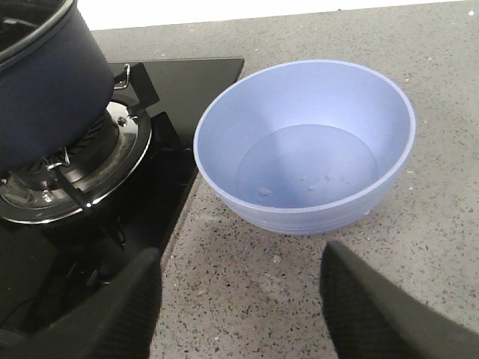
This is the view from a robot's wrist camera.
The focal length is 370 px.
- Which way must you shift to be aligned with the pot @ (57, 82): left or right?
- left
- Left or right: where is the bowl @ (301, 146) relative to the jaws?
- right
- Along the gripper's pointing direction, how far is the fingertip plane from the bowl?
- around 20.7 cm
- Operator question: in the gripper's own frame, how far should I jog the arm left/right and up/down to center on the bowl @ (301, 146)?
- right by 5.4 cm and down by 2.0 cm
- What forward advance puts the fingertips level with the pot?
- around 18.4 cm
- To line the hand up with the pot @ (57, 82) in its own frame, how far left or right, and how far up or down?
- left by 13.6 cm and up by 3.7 cm
